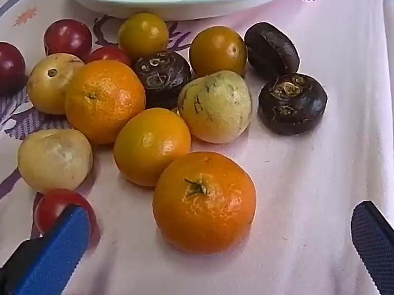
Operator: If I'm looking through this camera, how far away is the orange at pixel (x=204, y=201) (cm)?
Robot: 12.3 cm
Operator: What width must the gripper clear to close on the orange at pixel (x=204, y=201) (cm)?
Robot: 4.3 cm
